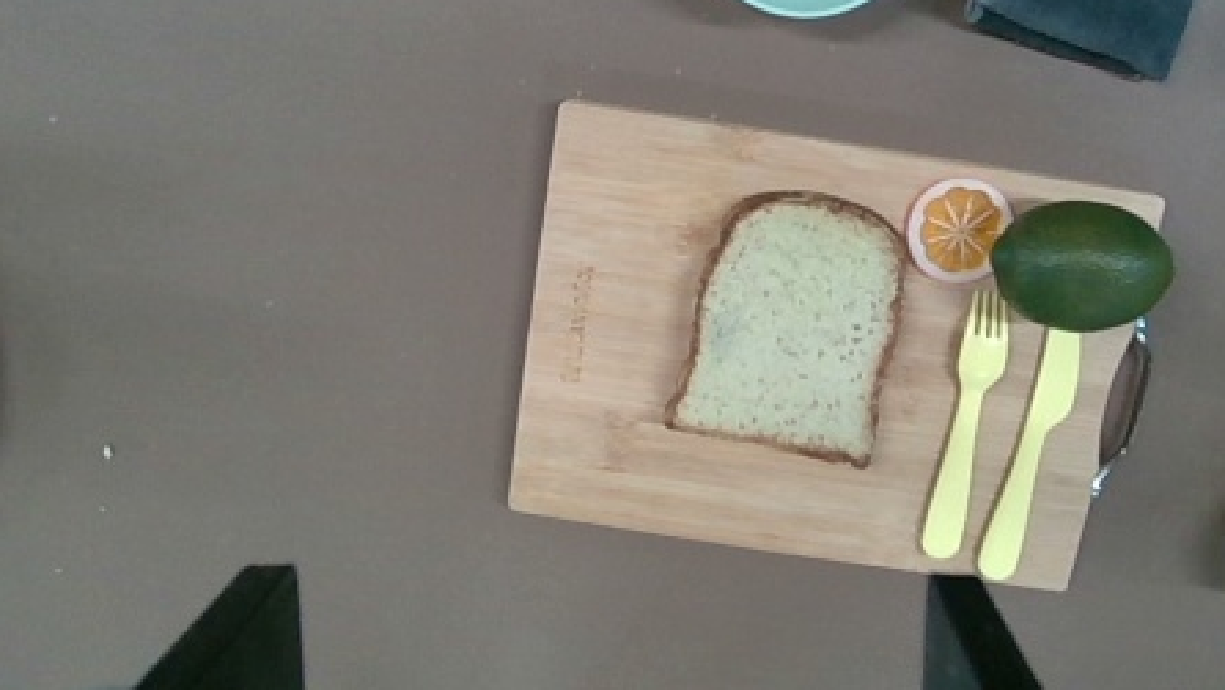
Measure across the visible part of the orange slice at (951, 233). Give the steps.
True span ≈ 5.7 cm
Edges: (935, 280), (972, 179)
Span in pixels = √((972 - 935)² + (280 - 179)²) = 108 px
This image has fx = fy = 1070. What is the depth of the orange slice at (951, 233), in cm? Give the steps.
Distance = focal length × true span / span in pixels = 1070 × 5.7 / 108 = 56.5 cm
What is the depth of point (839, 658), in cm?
63.5
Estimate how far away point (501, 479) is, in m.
0.618
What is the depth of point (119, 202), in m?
0.590
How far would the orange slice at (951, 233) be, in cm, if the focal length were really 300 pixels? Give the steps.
Distance = focal length × true span / span in pixels = 300 × 5.7 / 108 = 15.8 cm
